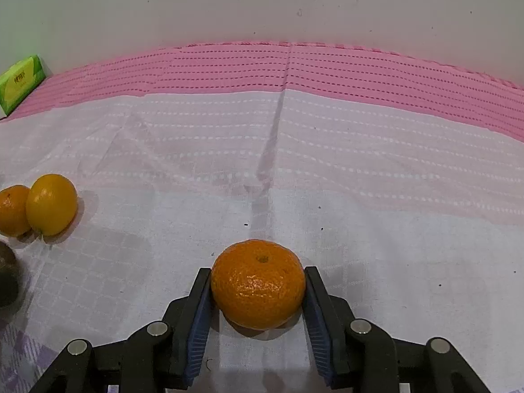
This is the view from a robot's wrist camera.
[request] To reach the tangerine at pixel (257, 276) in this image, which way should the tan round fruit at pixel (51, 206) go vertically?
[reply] down
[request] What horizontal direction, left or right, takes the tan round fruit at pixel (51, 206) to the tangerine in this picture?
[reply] right
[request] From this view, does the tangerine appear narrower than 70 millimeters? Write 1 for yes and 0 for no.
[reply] 1
